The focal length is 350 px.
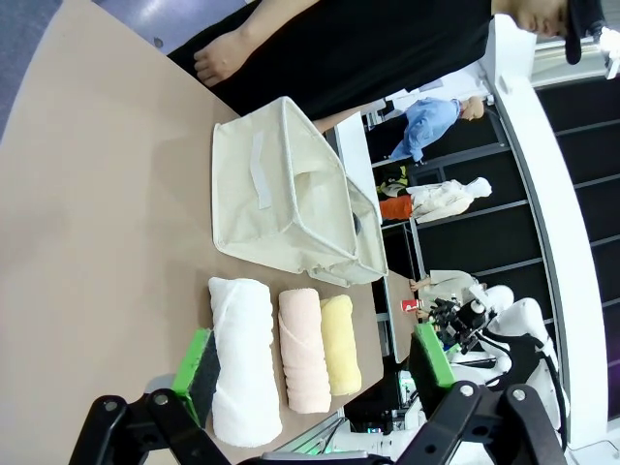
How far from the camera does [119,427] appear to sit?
0.263 ft

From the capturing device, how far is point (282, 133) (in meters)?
0.479

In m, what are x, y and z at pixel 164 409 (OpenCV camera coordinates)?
(-0.042, 0.049, 0.087)

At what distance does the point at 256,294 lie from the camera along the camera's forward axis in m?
0.432

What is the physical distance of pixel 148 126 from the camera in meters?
0.403

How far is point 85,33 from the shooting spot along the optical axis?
310 mm

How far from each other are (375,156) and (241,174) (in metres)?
2.234

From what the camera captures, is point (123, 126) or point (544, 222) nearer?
point (123, 126)

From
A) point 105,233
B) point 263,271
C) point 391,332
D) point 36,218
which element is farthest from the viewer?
point 391,332

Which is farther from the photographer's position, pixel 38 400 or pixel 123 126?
pixel 123 126

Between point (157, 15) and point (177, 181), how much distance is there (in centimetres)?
165.6

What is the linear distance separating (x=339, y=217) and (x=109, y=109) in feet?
1.586

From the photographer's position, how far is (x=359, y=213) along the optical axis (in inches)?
39.68

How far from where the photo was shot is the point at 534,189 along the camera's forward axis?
3.442 meters

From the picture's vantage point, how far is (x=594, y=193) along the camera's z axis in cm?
311.0

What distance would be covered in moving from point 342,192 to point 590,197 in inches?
158.88

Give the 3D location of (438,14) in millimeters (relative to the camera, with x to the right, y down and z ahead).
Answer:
(242, -417, 527)

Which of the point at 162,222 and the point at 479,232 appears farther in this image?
the point at 479,232

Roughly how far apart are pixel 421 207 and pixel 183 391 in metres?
3.416

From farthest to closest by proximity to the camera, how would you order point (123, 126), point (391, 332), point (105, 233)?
point (391, 332)
point (123, 126)
point (105, 233)

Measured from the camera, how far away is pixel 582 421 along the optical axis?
8.525 feet

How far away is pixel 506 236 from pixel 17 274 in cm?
425.3

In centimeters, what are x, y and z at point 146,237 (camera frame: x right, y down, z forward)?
(-18.3, 0.0, 37.0)
